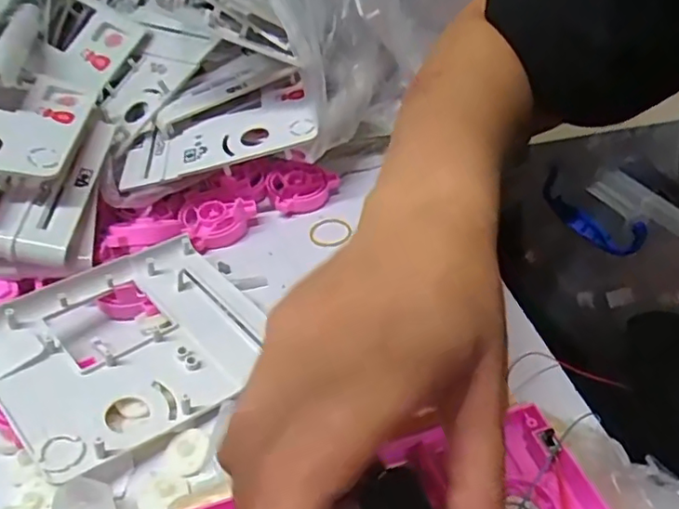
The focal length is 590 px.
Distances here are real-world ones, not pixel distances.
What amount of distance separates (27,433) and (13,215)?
14.5cm

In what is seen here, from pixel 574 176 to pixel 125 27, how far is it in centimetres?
54.6

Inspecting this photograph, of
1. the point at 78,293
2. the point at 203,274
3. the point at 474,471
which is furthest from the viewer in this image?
the point at 203,274

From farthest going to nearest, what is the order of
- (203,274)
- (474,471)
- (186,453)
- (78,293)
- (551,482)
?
1. (203,274)
2. (78,293)
3. (186,453)
4. (551,482)
5. (474,471)

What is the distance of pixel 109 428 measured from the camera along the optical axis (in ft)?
0.961

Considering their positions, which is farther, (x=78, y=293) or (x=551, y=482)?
(x=78, y=293)

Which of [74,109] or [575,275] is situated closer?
[74,109]

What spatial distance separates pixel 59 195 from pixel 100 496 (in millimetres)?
202

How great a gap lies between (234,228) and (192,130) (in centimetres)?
8.2

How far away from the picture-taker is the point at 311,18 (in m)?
0.407

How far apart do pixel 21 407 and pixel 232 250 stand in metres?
0.171

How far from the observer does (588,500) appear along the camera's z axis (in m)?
0.235

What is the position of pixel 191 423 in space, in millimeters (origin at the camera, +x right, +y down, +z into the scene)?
(-76, 86, 301)

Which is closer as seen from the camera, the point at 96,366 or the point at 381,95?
the point at 96,366

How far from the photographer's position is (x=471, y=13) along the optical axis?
363 millimetres

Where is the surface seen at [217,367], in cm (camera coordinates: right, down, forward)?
(-6.8, 6.2, 32.7)

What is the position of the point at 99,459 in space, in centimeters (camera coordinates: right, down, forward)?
(-11.2, 9.5, 27.5)

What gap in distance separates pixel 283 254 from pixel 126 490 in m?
0.184

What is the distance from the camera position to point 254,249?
41.8 centimetres

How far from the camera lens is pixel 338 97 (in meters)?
0.441

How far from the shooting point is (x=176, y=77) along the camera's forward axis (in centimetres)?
45.9

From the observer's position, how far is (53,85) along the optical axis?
41.2 cm

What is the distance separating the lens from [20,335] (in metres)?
0.322
